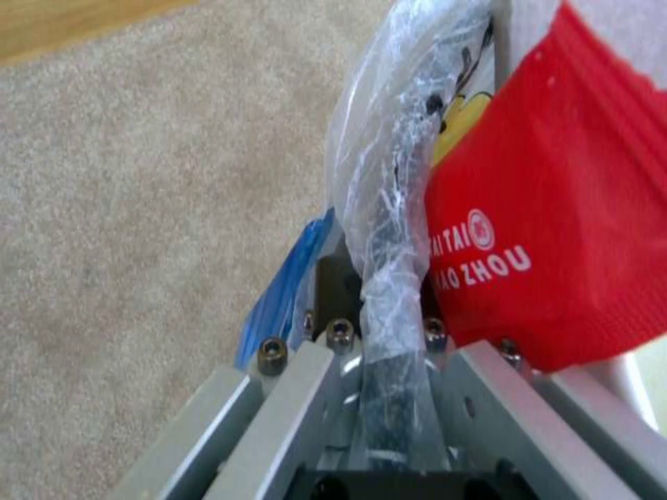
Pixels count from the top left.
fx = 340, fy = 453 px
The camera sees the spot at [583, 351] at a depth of 3.2 in.
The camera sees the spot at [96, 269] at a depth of 16.0 in.
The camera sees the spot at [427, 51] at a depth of 4.4 in.
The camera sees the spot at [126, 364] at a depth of 15.1 in.
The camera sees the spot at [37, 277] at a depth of 15.0 in.
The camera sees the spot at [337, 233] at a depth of 5.0 in.
